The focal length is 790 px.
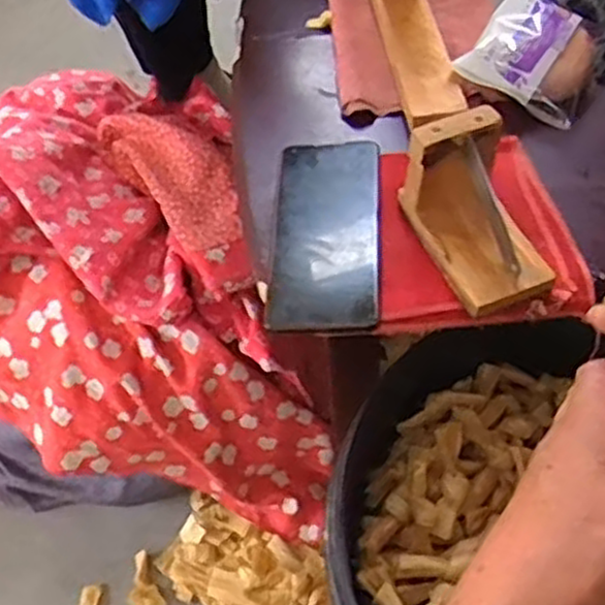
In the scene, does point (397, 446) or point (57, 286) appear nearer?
point (397, 446)

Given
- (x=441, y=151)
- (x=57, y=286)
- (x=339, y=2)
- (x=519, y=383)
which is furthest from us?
(x=57, y=286)

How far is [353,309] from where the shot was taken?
528 millimetres

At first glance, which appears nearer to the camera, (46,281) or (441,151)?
(441,151)

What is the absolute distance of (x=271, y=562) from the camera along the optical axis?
86.1cm

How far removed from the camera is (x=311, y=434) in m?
0.869

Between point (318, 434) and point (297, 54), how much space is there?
405 mm

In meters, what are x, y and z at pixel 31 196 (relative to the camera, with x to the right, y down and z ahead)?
(-0.265, -0.104, 0.766)

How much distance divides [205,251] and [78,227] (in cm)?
13.0

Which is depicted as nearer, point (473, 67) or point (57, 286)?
point (473, 67)

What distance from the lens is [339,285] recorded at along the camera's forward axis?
54.1 cm

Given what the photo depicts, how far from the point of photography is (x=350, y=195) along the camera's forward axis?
58.3 centimetres

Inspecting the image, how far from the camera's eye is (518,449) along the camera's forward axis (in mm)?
568

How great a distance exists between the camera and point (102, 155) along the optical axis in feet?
2.874

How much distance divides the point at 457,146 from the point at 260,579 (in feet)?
1.774

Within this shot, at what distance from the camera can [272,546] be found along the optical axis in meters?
0.869

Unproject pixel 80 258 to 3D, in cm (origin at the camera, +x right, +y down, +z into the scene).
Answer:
(-21.4, -4.3, 75.6)

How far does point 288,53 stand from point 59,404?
1.333ft

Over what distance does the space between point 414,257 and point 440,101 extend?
0.494 ft

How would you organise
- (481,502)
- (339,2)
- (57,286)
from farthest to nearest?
(57,286) → (339,2) → (481,502)

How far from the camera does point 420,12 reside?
68.9 cm

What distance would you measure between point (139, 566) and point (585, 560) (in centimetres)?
67.3

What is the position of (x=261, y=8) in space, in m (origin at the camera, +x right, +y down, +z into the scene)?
(-0.039, -0.282, 0.739)
